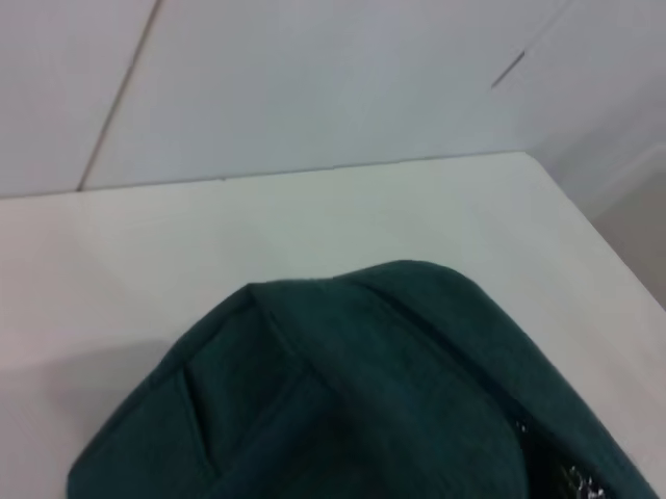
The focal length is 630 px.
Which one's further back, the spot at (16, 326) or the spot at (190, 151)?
The spot at (190, 151).

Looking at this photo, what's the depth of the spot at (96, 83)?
347 millimetres.

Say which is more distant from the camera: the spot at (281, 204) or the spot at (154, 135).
The spot at (281, 204).

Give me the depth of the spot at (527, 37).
575 millimetres.

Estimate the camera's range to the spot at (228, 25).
363 millimetres.

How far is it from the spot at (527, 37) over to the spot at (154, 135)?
354 millimetres.

